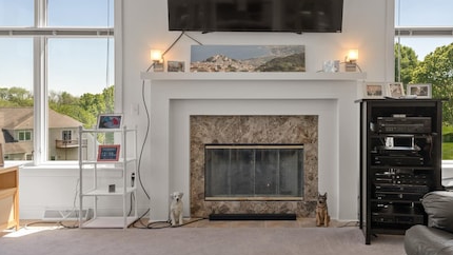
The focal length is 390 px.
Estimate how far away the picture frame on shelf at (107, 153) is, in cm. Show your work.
Endpoints: (97, 153), (119, 153)
Physical size ~ 22.1 cm
Size in pixels = 119 - 97 = 22 px
Distance from the camera = focal length * physical size / size in pixels = 390 * 22.1 / 22 = 391.8 cm
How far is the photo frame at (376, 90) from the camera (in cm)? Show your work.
Endpoints: (364, 90), (386, 90)
Physical size ~ 21.4 cm
Size in pixels = 386 - 364 = 22 px
Distance from the camera = focal length * physical size / size in pixels = 390 * 21.4 / 22 = 379.4 cm
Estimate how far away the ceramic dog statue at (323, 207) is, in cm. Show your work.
Endpoints: (322, 193), (323, 226)
Physical size ~ 32.7 cm
Size in pixels = sqrt((323 - 322)**2 + (226 - 193)**2) = 33 px
Distance from the camera = focal length * physical size / size in pixels = 390 * 32.7 / 33 = 386.5 cm
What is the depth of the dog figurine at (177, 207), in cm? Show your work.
Endpoints: (176, 191), (176, 226)
Physical size ~ 33.8 cm
Size in pixels = 226 - 191 = 35 px
Distance from the camera = focal length * physical size / size in pixels = 390 * 33.8 / 35 = 376.6 cm
